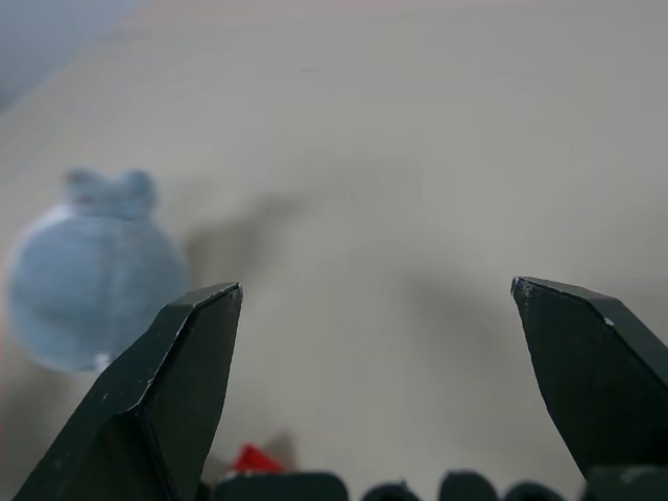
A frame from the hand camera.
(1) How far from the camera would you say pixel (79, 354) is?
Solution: 18.5 cm.
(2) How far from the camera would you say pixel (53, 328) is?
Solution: 18.2 cm.
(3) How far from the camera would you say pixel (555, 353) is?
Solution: 8.4 cm.
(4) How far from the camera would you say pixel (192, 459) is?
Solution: 7.0 cm.
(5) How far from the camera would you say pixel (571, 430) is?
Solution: 7.8 cm.
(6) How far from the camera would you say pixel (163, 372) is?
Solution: 6.3 cm.
